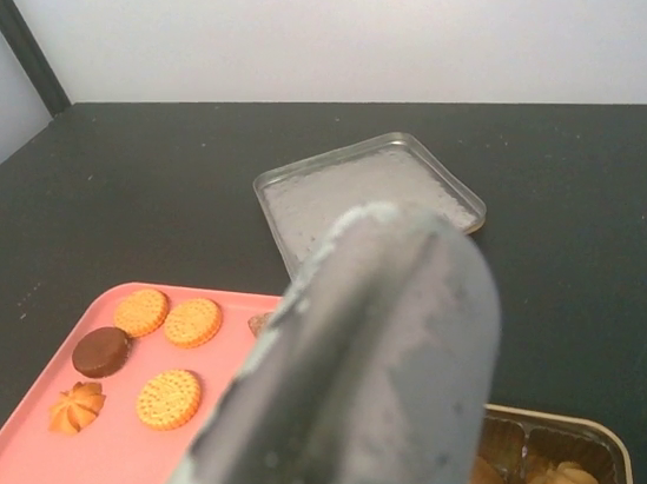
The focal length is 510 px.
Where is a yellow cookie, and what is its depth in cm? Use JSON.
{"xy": [193, 320], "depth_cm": 42.4}
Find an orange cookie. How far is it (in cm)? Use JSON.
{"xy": [169, 397], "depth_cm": 37.3}
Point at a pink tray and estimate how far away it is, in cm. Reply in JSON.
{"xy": [90, 476], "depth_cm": 35.0}
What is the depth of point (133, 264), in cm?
51.3
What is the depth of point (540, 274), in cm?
40.6
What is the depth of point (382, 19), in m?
0.602
